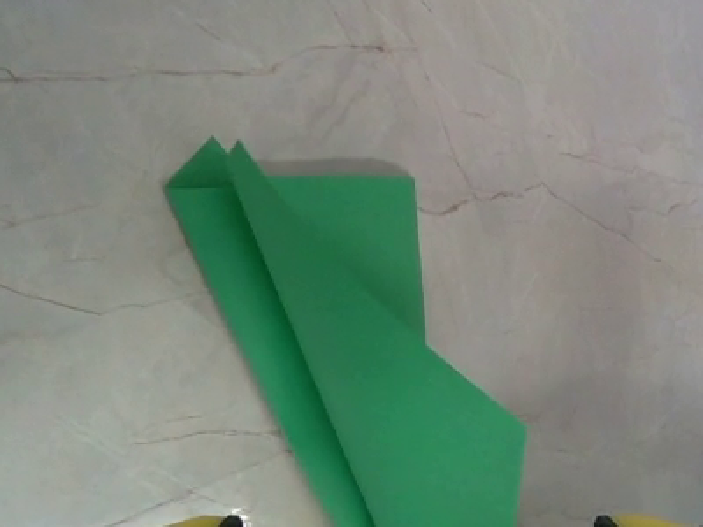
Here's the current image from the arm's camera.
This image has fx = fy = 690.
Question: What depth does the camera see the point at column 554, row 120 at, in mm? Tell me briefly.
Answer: Looking through the camera, the point at column 554, row 120 is about 249 millimetres away.

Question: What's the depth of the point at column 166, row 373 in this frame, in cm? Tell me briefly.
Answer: The distance from the camera to the point at column 166, row 373 is 16.7 centimetres.

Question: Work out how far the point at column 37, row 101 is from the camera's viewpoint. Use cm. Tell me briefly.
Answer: The point at column 37, row 101 sits 14.9 centimetres from the camera.

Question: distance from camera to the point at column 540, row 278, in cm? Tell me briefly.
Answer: The z-distance from the camera to the point at column 540, row 278 is 24.9 centimetres.

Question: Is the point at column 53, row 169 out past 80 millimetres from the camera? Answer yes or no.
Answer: yes

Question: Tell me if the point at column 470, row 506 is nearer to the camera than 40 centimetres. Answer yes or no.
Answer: yes

